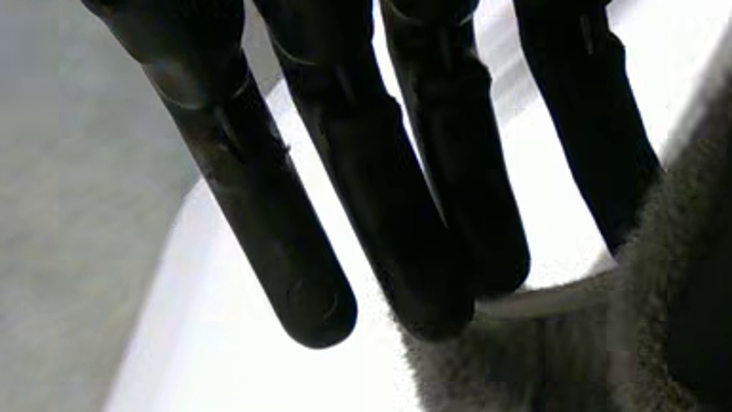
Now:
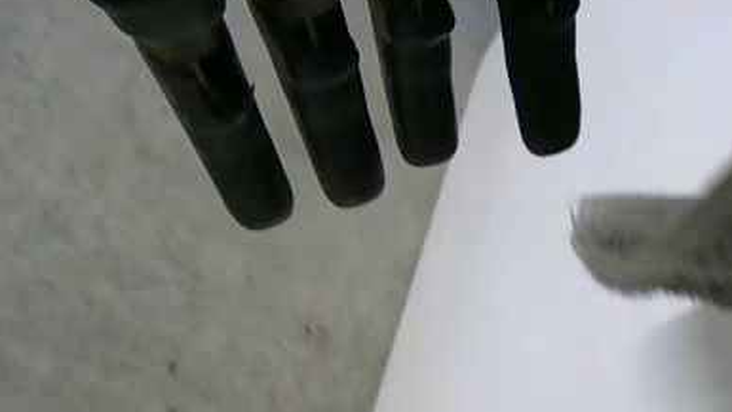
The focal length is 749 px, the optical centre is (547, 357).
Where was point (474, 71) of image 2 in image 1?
[173, 215]
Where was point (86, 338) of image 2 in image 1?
out of view
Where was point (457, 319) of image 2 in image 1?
out of view
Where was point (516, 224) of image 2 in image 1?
out of view
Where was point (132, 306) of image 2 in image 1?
out of view
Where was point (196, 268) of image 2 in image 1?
out of view
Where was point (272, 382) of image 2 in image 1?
out of view
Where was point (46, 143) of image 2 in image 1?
out of view
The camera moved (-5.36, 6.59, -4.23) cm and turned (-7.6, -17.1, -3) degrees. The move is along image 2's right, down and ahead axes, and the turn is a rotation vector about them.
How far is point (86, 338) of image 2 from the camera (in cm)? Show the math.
Match in image 1: out of view, so can't triangulate
Depth by eye ≈ 56.8 cm
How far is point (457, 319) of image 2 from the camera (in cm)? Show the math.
Match in image 1: out of view, so can't triangulate
Depth by eye ≈ 58.4 cm
